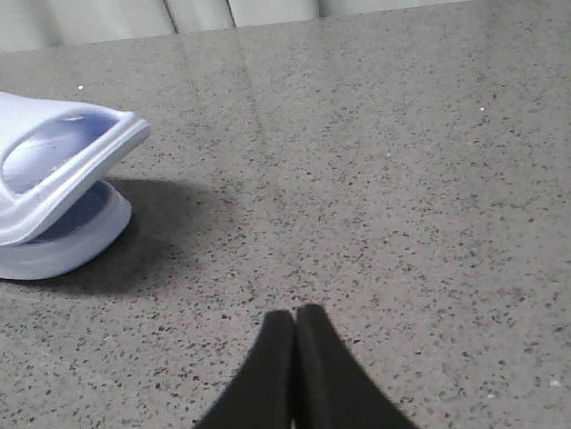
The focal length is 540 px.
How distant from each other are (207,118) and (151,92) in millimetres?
95

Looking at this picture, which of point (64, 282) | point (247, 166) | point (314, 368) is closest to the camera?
point (314, 368)

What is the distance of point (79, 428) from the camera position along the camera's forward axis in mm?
236

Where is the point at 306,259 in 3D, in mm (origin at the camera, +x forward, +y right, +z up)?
(286, 11, -24)

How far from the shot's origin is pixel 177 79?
1.695ft

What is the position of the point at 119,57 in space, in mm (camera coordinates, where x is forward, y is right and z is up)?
(600, -182, 173)

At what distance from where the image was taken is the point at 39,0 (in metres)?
0.657

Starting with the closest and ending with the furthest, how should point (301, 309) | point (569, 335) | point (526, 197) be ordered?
point (301, 309) → point (569, 335) → point (526, 197)

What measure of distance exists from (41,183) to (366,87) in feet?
0.864

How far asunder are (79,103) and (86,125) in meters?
0.012

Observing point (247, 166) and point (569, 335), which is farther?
point (247, 166)

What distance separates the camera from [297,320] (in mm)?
107

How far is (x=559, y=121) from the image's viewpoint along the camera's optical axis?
13.06 inches

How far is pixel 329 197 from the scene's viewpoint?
0.323 m

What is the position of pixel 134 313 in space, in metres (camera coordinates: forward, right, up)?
(0.283, -0.077, -0.051)

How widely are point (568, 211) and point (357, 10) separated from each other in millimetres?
363

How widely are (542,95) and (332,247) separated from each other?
0.619 feet

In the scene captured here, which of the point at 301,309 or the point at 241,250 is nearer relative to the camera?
the point at 301,309

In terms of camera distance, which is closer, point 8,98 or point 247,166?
point 8,98

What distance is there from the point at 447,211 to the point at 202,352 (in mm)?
146

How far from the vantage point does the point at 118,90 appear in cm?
52.6

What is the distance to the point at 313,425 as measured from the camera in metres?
0.073

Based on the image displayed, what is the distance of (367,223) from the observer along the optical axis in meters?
0.297
